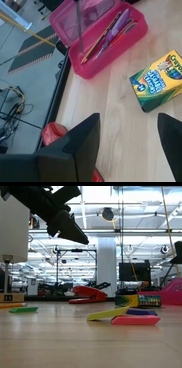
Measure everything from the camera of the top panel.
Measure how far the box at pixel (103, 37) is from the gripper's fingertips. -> It's 383 millimetres.
